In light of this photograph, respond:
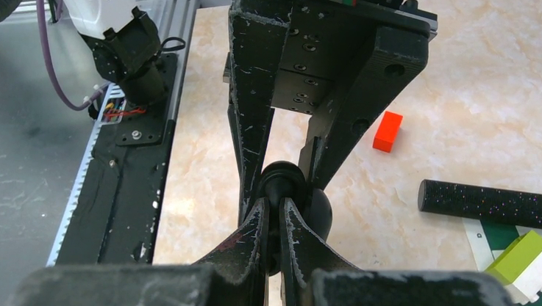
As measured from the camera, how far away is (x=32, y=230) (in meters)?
0.424

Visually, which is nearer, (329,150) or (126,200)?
(329,150)

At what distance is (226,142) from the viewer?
0.471 metres

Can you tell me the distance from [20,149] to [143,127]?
0.197 meters

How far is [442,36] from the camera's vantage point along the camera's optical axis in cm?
54.0

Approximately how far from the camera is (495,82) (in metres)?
0.471

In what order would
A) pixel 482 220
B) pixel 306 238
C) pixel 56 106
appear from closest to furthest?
pixel 306 238
pixel 482 220
pixel 56 106

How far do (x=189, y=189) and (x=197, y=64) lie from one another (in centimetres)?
25.2

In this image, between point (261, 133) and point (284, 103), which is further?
point (284, 103)

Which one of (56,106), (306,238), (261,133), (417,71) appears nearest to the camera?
(306,238)

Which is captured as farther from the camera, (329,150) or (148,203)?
(148,203)

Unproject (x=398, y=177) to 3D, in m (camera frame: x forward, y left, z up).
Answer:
(0.405, -0.166, -0.033)

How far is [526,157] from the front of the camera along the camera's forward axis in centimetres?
39.7

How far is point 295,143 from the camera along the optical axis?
45.5 cm

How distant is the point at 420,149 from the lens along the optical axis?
0.424 metres

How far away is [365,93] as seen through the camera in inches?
5.08

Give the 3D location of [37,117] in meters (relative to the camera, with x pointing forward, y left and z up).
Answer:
(0.542, 0.386, 0.059)

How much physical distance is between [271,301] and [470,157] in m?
0.418

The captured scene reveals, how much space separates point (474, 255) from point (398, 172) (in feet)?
0.418

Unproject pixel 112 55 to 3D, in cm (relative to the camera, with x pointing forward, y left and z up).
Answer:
(41.4, 20.1, 12.4)

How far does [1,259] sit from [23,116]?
0.252 meters

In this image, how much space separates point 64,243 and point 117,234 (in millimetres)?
66

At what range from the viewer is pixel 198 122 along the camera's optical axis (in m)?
0.500
